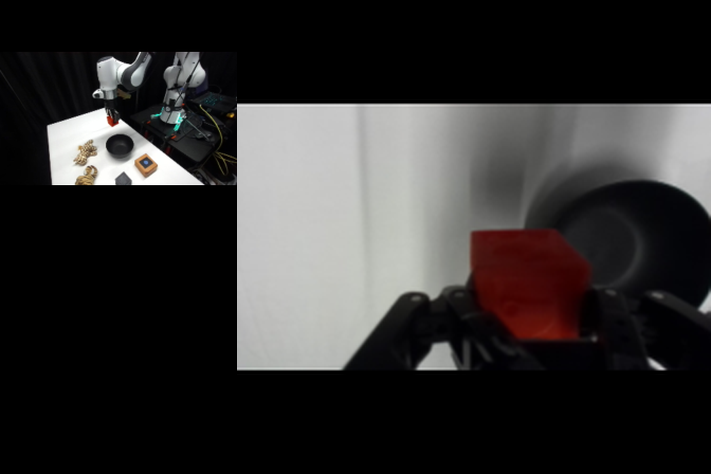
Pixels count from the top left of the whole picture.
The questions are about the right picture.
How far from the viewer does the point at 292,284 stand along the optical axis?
1.074ft

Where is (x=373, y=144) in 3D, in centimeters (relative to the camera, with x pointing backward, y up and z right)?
(-28.2, 10.5, -11.2)

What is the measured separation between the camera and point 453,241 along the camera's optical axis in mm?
308

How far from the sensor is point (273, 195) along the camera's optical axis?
0.982ft

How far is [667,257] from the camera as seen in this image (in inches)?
10.95

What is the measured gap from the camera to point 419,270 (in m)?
0.318

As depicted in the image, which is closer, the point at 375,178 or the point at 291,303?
the point at 375,178

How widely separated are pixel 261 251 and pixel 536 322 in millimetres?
354

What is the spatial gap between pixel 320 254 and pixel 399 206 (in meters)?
0.119

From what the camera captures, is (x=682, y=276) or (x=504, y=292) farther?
(x=682, y=276)

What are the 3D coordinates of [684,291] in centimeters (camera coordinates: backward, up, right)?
(-26.1, -5.2, 21.4)

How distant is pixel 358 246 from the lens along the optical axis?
1.024ft

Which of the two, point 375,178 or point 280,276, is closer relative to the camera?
point 375,178

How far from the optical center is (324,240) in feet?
1.021

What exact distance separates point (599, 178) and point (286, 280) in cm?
40.0

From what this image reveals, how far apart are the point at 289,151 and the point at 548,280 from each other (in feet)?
1.043

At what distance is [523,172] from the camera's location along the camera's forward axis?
28.5 cm
